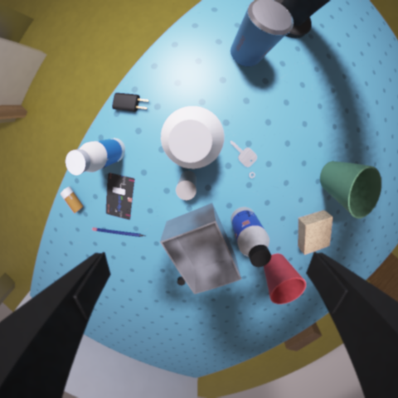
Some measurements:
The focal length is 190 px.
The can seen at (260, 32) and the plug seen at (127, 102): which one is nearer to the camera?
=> can
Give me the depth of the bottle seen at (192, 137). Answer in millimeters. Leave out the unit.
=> 126
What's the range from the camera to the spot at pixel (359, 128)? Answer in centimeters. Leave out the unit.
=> 28.7
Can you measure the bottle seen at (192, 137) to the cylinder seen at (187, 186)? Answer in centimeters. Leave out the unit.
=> 14.1
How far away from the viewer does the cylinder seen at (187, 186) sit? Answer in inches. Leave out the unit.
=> 10.4
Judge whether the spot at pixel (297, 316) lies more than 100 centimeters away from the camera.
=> No
